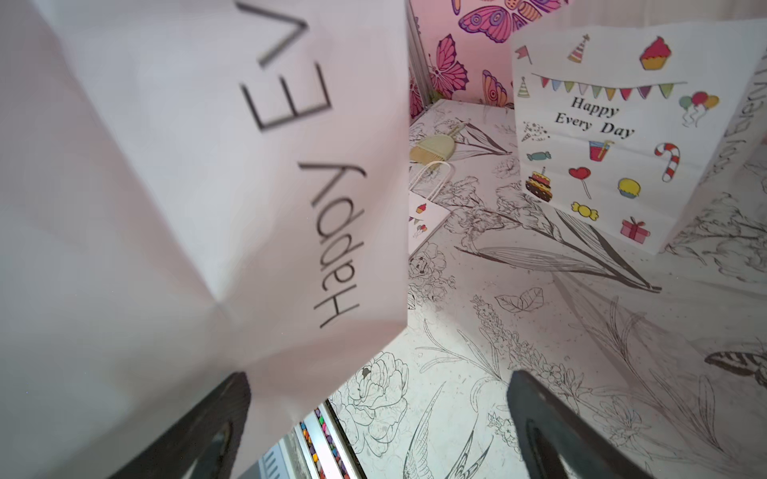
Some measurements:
<question>the depth at the paper bag at pixel (x=640, y=112)?</question>
<answer>28.1 cm.</answer>
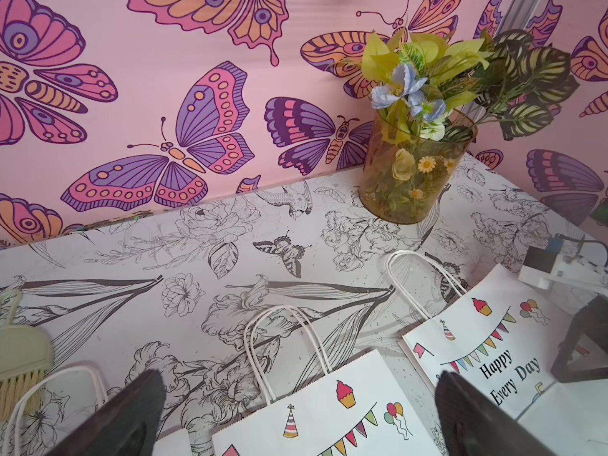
<question>the depth at the potted plant?</question>
<answer>37.9 cm.</answer>
